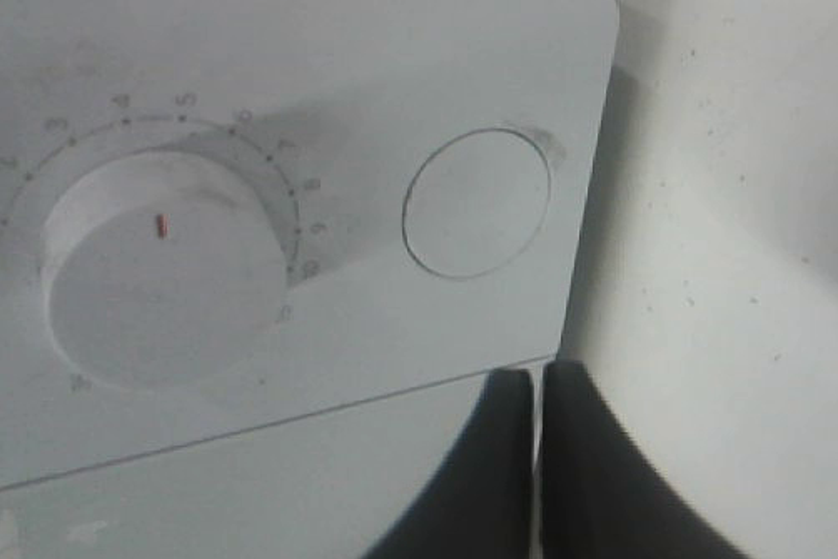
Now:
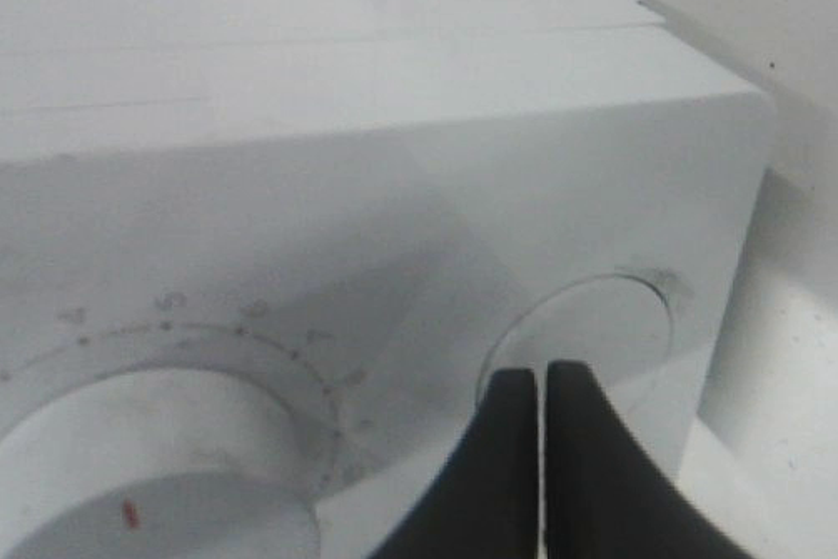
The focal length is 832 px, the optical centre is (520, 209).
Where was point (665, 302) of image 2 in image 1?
[543, 159]
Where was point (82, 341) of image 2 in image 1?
[125, 121]
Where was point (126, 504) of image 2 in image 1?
[158, 217]
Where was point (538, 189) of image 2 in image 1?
[444, 50]
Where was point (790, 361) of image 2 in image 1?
[646, 225]
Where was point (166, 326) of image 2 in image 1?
[181, 118]
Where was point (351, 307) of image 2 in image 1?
[310, 125]
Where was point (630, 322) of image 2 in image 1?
[517, 171]
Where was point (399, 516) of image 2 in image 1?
[344, 313]
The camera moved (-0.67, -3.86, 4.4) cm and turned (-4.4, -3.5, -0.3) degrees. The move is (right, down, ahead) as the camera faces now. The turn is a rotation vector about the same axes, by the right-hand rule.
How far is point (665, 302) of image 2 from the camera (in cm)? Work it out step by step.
Match in image 1: (543, 159)
Lens distortion: small
Without the rotation = (543, 159) rotated by (4.4, 3.5, 0.3) degrees = (595, 94)
Shift in y = 94 - 302 = -208 px
Pixels from centre = 94 - 209 = -115 px
Depth = (focal length * move down - pixels from centre * move ahead) / shift = (832 * (-3.86) - (-115) * 4.4) / (-208) = (-3211.52 - (-506)) / (-208) = -2705.52 / (-208) = 13.0 cm
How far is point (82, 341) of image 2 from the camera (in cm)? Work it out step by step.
Match in image 1: (125, 121)
Lens distortion: small
Without the rotation = (125, 121) rotated by (4.4, 3.5, 0.3) degrees = (182, 57)
Shift in y = 57 - 341 = -284 px
Pixels from centre = 57 - 209 = -152 px
Depth = (focal length * move down - pixels from centre * move ahead) / shift = (832 * (-3.86) - (-152) * 4.4) / (-284) = (-3211.52 - (-668.8)) / (-284) = -2542.72 / (-284) = 9.0 cm
